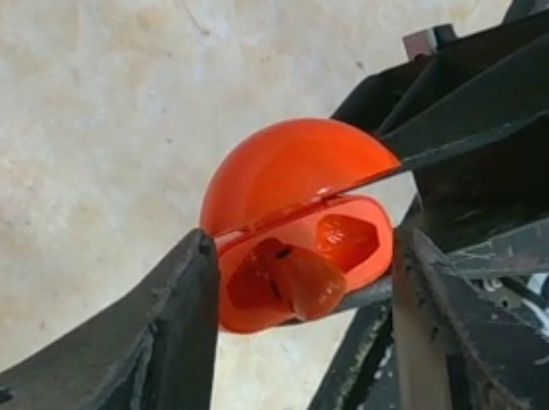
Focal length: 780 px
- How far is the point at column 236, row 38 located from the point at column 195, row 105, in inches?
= 2.2
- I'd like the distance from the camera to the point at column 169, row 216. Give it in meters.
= 0.417
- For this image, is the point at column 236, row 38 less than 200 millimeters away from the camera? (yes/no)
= no
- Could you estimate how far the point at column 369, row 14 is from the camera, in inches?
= 20.9
